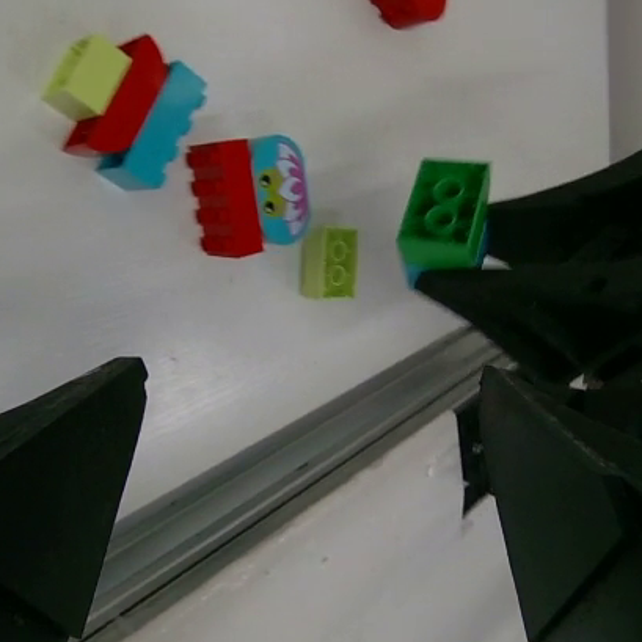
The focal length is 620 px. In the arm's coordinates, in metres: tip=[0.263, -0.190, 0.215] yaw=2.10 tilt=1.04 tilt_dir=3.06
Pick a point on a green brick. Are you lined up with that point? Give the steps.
Green brick: pixel (443, 226)
Where the gripper would land if it went straight down: (24, 310)
Offset right in the picture ≈ 0.123 m
Offset up in the picture ≈ 0.040 m
Picture right, in the arm's axes = (cos(yaw), sin(yaw)) = (cos(2.10), sin(2.10)) = (-0.505, 0.863)
Picture up, in the arm's axes = (-sin(yaw), cos(yaw)) = (-0.863, -0.505)
Move = offset right · picture right + offset up · picture up = 0.123 · (-0.505, 0.863) + 0.040 · (-0.863, -0.505) = (-0.097, 0.086) m
Goal = tip + move = (0.263, -0.190) + (-0.097, 0.086) = (0.166, -0.104) m
Length of the move = √((-0.097)² + 0.086²) = 0.130 m
Lined up (within 0.02 m)? 0.130 ≥ 0.02, so no
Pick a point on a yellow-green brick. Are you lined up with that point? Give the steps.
Yellow-green brick: pixel (93, 66)
Where the gripper would land if it went straight down: (24, 310)
Offset right in the picture ≈ 0.021 m
Offset up in the picture ≈ 0.112 m
Picture right, in the arm's axes = (cos(yaw), sin(yaw)) = (cos(2.10), sin(2.10)) = (-0.505, 0.863)
Picture up, in the arm's axes = (-sin(yaw), cos(yaw)) = (-0.863, -0.505)
Move = offset right · picture right + offset up · picture up = 0.021 · (-0.505, 0.863) + 0.112 · (-0.863, -0.505) = (-0.107, -0.038) m
Goal = tip + move = (0.263, -0.190) + (-0.107, -0.038) = (0.156, -0.228) m
Length of the move = √((-0.107)² + (-0.038)²) = 0.114 m
Lined up (within 0.02 m)? 0.114 ≥ 0.02, so no
